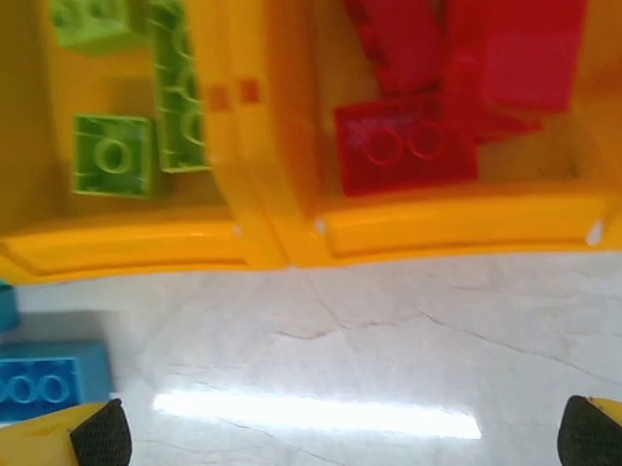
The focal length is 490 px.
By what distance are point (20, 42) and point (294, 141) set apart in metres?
0.138

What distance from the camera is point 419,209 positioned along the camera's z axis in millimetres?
155

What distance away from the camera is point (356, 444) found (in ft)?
0.719

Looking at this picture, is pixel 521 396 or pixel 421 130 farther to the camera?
pixel 521 396

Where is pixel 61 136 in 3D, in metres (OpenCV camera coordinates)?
(-0.111, -0.043, 0.223)

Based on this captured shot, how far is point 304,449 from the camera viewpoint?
0.737ft

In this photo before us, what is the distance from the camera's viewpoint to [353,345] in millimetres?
213

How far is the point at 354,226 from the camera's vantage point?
161 millimetres

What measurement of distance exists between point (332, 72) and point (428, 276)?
3.63 inches

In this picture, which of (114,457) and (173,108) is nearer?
(114,457)

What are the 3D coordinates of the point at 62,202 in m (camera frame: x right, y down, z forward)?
(-0.112, -0.014, 0.225)

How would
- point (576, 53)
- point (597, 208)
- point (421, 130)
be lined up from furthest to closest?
point (421, 130) > point (597, 208) > point (576, 53)

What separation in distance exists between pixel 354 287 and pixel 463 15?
0.419ft

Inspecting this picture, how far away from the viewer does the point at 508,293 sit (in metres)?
0.197

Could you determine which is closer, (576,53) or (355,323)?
(576,53)

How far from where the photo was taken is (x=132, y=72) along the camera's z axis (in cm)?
21.1

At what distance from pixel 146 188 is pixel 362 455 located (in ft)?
0.495

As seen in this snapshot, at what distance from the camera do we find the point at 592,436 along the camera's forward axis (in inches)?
3.09

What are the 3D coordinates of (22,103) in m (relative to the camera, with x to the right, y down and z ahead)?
(-0.119, -0.054, 0.208)

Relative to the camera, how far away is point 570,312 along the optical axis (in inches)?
7.59

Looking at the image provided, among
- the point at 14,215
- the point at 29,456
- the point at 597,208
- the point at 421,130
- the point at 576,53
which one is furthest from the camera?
the point at 14,215

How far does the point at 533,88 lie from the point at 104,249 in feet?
0.502

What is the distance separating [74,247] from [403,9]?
0.144 metres
